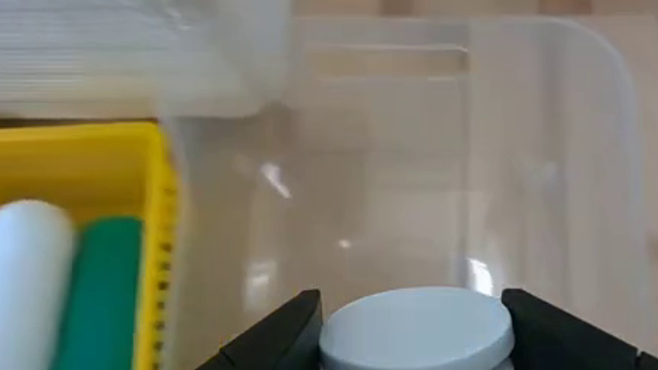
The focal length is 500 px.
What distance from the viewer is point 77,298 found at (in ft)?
0.59

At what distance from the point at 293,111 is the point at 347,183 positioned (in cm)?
4.3

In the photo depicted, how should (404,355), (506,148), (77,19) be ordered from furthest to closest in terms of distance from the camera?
(506,148) → (77,19) → (404,355)

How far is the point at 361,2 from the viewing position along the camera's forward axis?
9.68 inches

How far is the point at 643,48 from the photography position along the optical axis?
216 millimetres

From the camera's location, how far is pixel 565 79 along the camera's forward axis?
0.716ft

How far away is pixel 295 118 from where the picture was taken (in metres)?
0.23

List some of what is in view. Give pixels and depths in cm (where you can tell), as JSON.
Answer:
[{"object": "green tube", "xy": [98, 309], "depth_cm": 17.9}, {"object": "white tube", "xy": [6, 301], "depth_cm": 16.5}, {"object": "yellow basket", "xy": [16, 163], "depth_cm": 20.3}, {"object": "clear bin", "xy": [551, 171]}]

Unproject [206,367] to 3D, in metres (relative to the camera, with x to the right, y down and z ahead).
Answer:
(-0.017, 0.026, 0.070)

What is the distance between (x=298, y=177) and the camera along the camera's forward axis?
0.743 feet

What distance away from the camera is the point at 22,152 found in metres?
0.20

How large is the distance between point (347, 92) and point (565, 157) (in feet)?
0.33

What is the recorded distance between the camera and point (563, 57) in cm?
22.1

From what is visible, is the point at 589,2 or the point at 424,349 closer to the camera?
the point at 424,349

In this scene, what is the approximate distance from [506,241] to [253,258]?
10.9cm

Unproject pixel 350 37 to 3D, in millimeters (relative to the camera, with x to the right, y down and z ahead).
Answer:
(11, -70, 241)

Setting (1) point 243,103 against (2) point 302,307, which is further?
(1) point 243,103

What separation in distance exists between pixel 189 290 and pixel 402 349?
0.15 m
